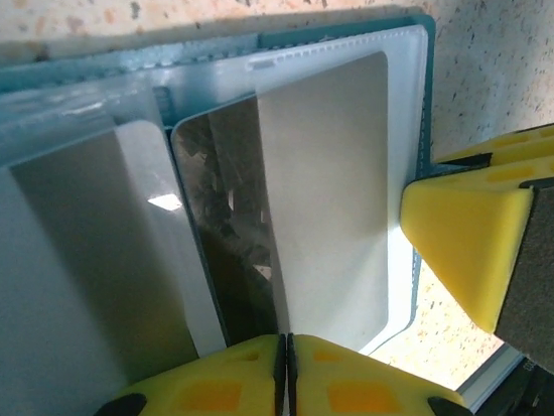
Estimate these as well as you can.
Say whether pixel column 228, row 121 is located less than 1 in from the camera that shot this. Nope.
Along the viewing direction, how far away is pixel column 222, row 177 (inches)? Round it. Approximately 3 in.
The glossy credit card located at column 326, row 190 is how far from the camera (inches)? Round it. Approximately 4 in.
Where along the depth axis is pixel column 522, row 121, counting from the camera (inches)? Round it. Approximately 7 in.
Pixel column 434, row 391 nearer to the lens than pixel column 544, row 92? Yep.
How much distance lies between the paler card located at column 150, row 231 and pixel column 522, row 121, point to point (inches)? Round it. Approximately 7 in.
